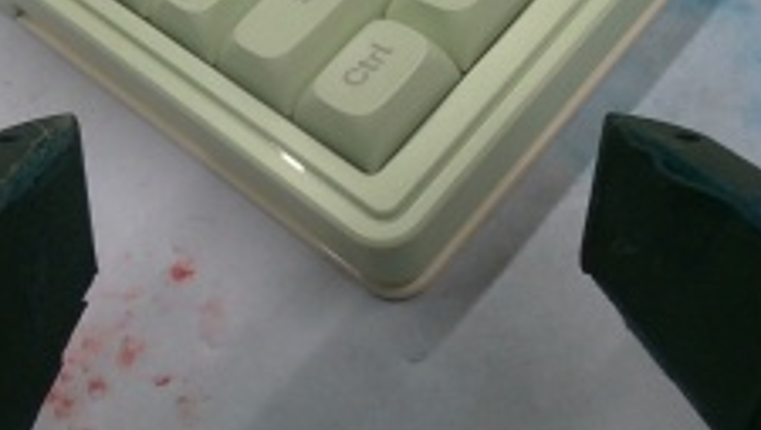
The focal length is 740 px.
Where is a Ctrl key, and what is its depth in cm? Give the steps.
Position in the image: (383, 82)
Opposite edges: (331, 143), (422, 38)
Size in pixels = √((422 - 331)² + (143 - 38)²) = 139 px
True size ≈ 2.2 cm
Distance = focal length · true size / size in pixels = 740 · 2.2 / 139 = 11.7 cm
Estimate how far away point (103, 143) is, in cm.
16.0
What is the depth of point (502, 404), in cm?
11.6
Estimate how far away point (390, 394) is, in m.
0.121
